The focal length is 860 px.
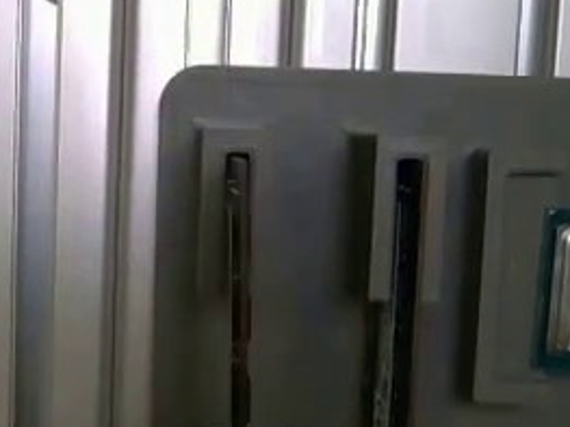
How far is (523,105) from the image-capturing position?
20.5 centimetres

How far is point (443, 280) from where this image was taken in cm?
20.4

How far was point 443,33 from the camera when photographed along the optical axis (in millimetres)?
209

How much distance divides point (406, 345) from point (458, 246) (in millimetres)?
26

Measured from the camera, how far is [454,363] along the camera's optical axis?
207 millimetres

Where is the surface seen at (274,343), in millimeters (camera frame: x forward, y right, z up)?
(201, -3, -30)

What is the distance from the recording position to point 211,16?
202 mm

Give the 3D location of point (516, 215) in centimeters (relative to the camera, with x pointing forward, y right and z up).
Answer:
(20.0, 5.1, -0.1)

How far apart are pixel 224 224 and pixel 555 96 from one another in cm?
8.2

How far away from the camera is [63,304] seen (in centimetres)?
20.2

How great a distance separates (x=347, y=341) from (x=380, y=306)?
0.037 ft

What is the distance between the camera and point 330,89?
0.652 ft

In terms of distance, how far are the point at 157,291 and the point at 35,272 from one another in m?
0.030

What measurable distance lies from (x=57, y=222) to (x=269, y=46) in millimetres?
65

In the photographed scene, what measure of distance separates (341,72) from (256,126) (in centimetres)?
2.4

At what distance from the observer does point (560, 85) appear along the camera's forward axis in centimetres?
20.6

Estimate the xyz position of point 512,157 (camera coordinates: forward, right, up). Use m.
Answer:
(0.198, 0.050, 0.012)

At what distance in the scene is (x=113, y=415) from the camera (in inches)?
8.11
